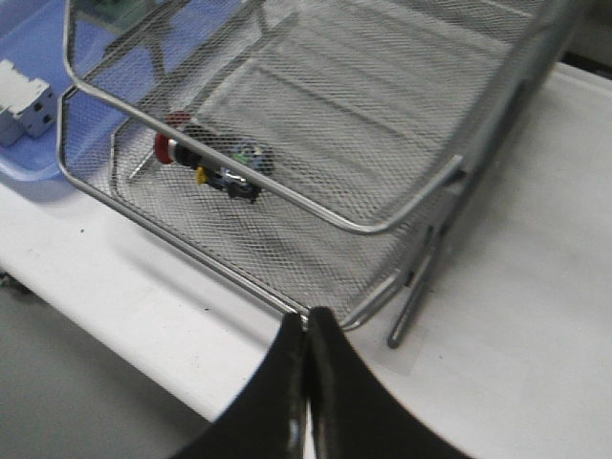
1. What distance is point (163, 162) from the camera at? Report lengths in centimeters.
Depth: 32.0 centimeters.
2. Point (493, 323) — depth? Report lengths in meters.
Looks like 0.366 meters.
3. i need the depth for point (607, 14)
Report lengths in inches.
17.2 inches from the camera.
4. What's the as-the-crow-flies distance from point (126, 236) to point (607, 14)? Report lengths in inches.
~19.0 inches
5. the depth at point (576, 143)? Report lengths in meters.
It's roughly 0.449 meters from the lens.
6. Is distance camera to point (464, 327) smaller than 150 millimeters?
No.
